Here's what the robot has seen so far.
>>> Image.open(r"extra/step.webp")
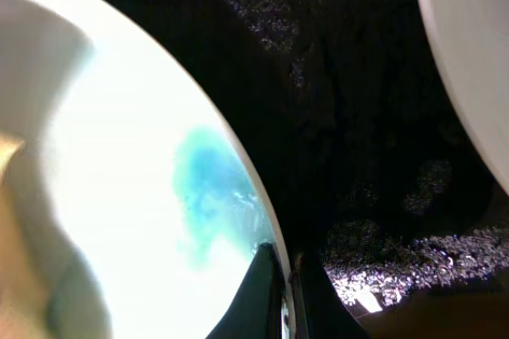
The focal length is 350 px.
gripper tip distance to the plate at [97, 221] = 59 millimeters
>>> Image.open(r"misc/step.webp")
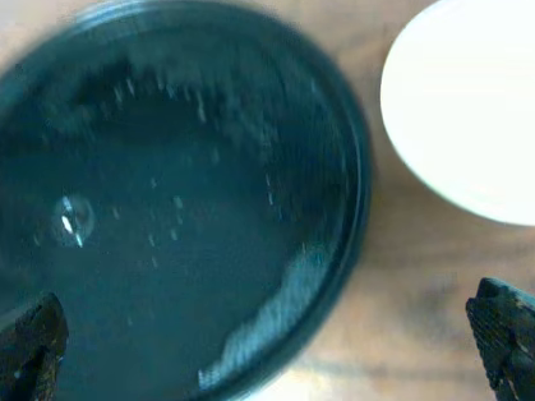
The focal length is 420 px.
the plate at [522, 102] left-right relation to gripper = right
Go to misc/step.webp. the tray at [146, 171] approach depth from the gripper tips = 236 millimeters
